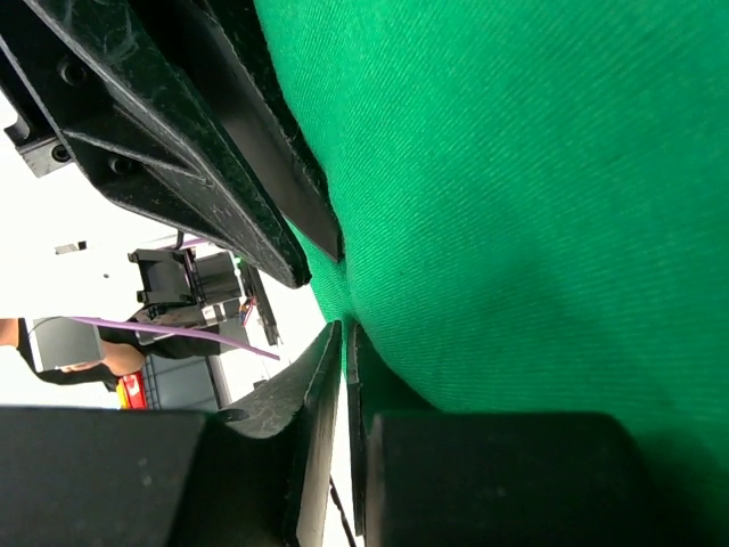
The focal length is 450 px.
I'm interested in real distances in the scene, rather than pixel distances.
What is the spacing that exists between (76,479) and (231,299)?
21.53 inches

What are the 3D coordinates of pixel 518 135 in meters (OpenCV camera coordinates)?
(0.023, -0.022, 0.066)

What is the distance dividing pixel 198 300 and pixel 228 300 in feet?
0.12

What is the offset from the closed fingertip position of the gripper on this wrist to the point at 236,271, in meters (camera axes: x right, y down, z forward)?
(-0.153, -0.027, 0.405)

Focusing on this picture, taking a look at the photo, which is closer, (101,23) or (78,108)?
(101,23)

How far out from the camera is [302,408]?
77 mm

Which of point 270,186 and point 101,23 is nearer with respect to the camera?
point 101,23

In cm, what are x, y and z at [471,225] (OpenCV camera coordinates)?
(1.9, -1.0, 7.9)

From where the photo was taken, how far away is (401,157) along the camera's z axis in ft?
0.29

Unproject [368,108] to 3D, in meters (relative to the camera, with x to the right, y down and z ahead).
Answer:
(0.001, -0.035, 0.090)

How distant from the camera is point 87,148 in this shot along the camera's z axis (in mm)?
132

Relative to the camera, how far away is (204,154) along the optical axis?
0.10m

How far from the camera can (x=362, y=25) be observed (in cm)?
8.3

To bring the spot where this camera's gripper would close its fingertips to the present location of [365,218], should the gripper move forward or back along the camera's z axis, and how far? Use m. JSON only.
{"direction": "back", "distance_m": 0.046}

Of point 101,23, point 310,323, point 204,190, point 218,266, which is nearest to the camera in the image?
point 101,23

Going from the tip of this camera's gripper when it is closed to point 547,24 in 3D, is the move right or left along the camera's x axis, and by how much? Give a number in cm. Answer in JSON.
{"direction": "right", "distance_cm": 3.0}

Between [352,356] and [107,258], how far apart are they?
440 millimetres

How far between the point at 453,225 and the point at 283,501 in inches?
2.15

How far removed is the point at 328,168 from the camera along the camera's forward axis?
0.362ft

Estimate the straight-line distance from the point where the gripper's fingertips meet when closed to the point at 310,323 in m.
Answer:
0.15

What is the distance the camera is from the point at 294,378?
94 millimetres

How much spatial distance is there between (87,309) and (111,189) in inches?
14.46

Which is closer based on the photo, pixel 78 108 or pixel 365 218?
pixel 365 218

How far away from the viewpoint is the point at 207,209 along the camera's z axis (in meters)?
0.13

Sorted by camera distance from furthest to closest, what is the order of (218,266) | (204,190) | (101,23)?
(218,266), (204,190), (101,23)

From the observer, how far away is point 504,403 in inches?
3.37
